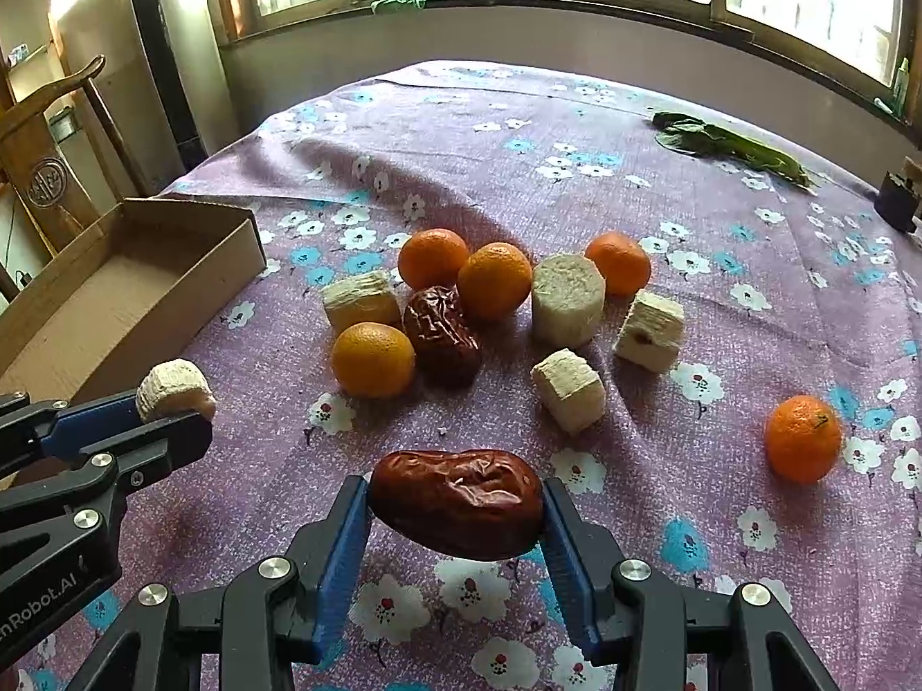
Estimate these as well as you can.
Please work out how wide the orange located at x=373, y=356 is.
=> 3.3 cm.
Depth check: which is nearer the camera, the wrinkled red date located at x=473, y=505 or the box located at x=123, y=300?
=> The wrinkled red date.
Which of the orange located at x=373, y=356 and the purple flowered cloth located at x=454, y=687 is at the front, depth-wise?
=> The purple flowered cloth.
